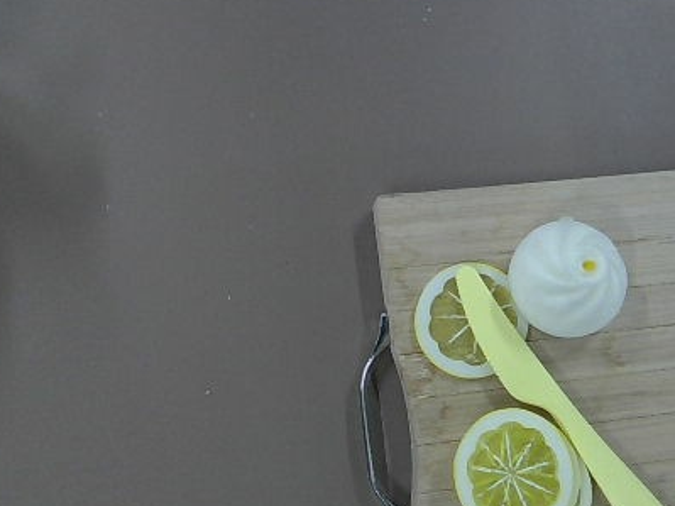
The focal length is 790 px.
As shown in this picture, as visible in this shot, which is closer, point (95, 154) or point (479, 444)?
point (479, 444)

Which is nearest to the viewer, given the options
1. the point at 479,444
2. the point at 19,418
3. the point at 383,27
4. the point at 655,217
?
the point at 479,444

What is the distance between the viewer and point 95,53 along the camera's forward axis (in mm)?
443

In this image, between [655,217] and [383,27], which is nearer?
[655,217]

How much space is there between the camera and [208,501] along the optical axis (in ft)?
1.259

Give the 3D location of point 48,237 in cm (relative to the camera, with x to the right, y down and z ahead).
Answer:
(-14.6, -0.8, 41.5)

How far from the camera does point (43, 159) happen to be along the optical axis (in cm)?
42.6

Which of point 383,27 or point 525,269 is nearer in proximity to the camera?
point 525,269

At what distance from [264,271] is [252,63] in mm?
120

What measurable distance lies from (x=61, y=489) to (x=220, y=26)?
25.6cm

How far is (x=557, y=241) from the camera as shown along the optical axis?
375 mm

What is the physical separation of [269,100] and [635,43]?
0.221m

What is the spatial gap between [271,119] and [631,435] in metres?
0.253

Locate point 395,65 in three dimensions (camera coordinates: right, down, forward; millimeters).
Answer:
(33, -107, 449)

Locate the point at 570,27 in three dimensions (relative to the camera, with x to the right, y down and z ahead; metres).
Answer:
(0.139, -0.135, 0.460)

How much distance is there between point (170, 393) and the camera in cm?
39.6

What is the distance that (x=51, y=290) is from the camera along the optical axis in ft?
1.338

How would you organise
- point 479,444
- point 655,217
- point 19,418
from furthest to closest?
point 655,217 → point 19,418 → point 479,444

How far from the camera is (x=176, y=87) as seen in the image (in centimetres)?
43.9

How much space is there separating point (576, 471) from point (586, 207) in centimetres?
14.1

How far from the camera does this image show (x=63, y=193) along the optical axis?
16.59 inches

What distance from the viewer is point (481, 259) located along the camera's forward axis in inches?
16.01

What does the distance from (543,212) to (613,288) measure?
0.064 m
